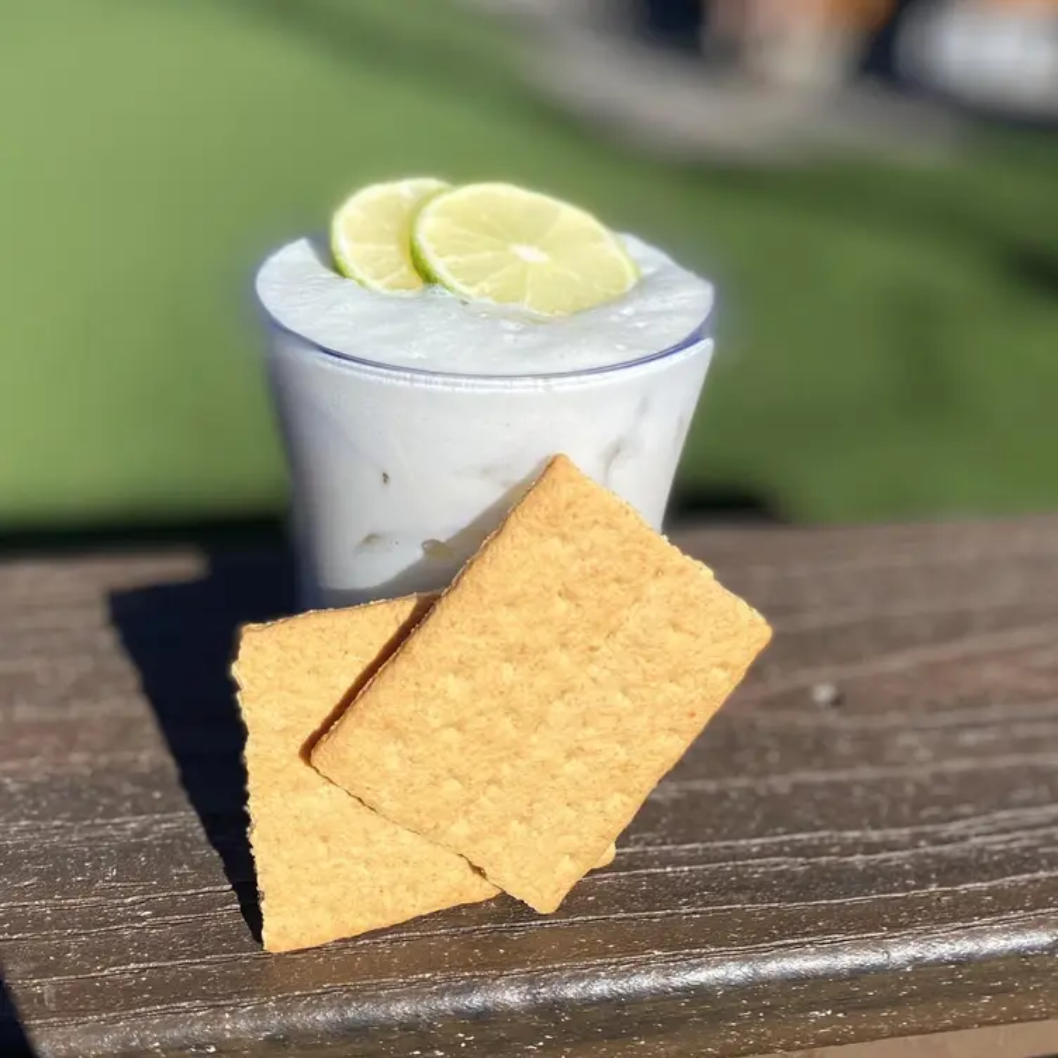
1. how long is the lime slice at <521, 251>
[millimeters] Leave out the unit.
44
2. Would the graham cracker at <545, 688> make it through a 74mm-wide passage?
yes
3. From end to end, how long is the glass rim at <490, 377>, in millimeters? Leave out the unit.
82
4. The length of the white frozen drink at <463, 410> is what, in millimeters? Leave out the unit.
81
